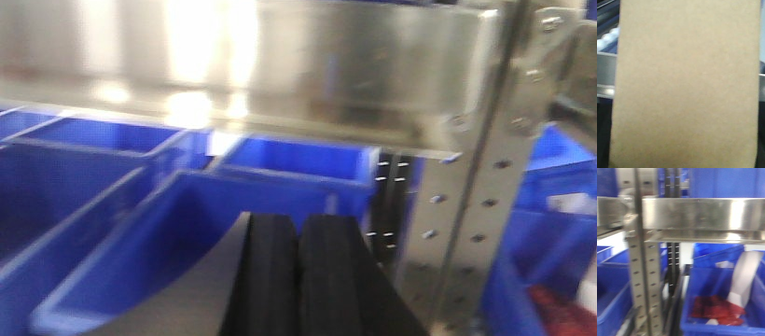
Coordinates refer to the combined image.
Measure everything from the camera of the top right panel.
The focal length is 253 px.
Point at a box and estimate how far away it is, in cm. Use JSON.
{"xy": [685, 53], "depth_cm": 8.5}
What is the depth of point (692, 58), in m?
0.085
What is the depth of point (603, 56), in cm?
45.8
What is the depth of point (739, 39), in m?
0.085
